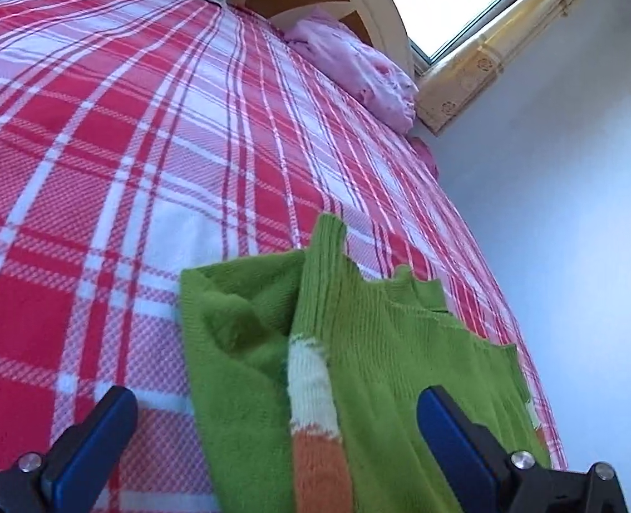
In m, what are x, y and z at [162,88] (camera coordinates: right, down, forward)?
(-0.113, -0.133, 0.222)

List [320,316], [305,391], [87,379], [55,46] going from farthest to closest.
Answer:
[55,46] → [320,316] → [305,391] → [87,379]

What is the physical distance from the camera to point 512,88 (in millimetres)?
1468

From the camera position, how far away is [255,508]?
0.269ft

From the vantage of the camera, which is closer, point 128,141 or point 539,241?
point 128,141

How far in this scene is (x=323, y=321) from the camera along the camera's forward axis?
13.5 centimetres

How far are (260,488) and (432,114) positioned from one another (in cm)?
169.5

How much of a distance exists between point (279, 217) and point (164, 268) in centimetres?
10.0

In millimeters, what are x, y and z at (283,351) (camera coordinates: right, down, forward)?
(-12, 37, 129)

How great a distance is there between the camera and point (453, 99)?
1431 mm

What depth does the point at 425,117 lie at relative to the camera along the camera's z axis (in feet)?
4.92

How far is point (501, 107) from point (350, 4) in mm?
981

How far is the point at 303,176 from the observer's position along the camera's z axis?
0.945 feet

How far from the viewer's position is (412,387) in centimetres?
18.6

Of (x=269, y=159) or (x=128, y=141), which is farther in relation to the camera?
(x=269, y=159)

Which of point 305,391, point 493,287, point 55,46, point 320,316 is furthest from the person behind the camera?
point 493,287

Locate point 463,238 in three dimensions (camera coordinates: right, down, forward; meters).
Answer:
(0.339, -0.047, 0.732)

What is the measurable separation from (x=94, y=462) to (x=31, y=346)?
1.76 inches

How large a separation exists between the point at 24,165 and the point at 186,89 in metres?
0.18

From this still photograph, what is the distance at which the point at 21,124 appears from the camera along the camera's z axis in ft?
0.37

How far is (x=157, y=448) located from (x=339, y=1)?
1485mm

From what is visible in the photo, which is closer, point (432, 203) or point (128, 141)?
point (128, 141)

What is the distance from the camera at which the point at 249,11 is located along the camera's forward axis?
1027 millimetres
